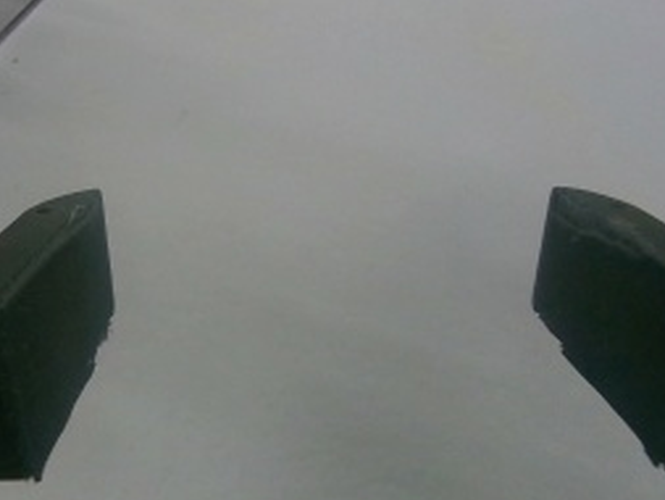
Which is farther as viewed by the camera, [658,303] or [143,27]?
[143,27]

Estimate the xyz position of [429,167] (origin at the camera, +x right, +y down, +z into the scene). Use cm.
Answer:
(3.2, -2.8, 19.3)

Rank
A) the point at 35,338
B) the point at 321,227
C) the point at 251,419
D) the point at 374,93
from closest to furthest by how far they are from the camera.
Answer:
1. the point at 35,338
2. the point at 251,419
3. the point at 321,227
4. the point at 374,93

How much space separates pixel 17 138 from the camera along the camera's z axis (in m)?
0.191

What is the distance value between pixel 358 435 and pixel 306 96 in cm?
12.0

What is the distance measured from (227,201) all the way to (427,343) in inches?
2.97

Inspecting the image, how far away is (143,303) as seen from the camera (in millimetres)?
163

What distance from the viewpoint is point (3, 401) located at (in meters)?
0.066

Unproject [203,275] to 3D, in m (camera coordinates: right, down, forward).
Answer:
(-0.039, 0.007, 0.168)

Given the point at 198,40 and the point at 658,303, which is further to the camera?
the point at 198,40

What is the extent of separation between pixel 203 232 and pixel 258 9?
0.110 m

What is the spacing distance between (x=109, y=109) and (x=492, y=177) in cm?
13.7

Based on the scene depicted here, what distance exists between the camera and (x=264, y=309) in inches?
6.46

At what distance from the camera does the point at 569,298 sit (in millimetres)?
94

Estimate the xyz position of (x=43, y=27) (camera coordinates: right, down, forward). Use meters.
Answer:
(-0.119, -0.091, 0.221)

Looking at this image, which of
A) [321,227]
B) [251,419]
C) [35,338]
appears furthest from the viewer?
[321,227]

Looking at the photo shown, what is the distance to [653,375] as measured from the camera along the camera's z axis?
7.9 centimetres

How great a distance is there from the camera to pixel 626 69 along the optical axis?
220 mm

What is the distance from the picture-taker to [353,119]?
7.95 inches

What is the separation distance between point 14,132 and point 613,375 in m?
0.196

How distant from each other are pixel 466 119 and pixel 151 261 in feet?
0.389

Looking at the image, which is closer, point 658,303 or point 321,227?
point 658,303

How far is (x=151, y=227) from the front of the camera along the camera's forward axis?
0.176 meters
